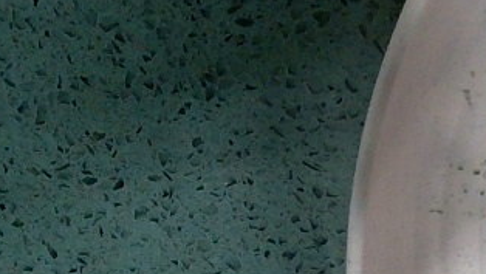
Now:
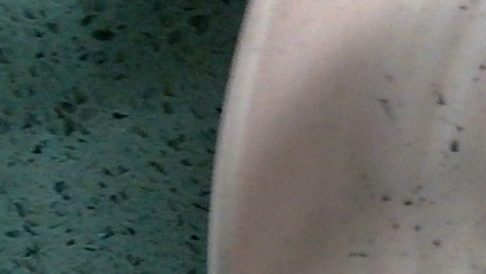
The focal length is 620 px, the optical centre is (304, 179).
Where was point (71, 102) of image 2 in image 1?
[213, 74]
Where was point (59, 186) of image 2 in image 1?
[196, 141]
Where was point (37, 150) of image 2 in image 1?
[182, 111]
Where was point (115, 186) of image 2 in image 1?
[241, 144]
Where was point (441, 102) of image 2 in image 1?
out of view
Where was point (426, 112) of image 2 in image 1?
out of view
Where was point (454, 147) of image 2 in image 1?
out of view
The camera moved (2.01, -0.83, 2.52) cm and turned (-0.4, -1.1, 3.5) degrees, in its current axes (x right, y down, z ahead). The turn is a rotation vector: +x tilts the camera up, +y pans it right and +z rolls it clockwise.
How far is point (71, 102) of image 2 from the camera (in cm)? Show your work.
Match in image 1: (213, 74)
Lens distortion: small
Corrected for the turn = (213, 74) rotated by (0.4, 1.1, -3.5) degrees = (219, 75)
Disparity in x = 219 - 71 = 148 px
Pixels from centre = 219 - 304 = -85 px
Depth = (focal length * move right - pixels from centre * move ahead) / disparity = (620 * 2.01 - (-85) * 2.52) / 148 = (1246.2 - (-214.2)) / 148 = 1460.4 / 148 = 9.9 cm
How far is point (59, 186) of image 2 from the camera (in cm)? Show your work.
Match in image 1: (196, 141)
Lens distortion: small
Corrected for the turn = (196, 141) rotated by (0.4, 1.1, -3.5) degrees = (206, 143)
Disparity in x = 206 - 59 = 147 px
Pixels from centre = 206 - 304 = -98 px
Depth = (focal length * move right - pixels from centre * move ahead) / disparity = (620 * 2.01 - (-98) * 2.52) / 147 = (1246.2 - (-246.96)) / 147 = 1493.16 / 147 = 10.2 cm
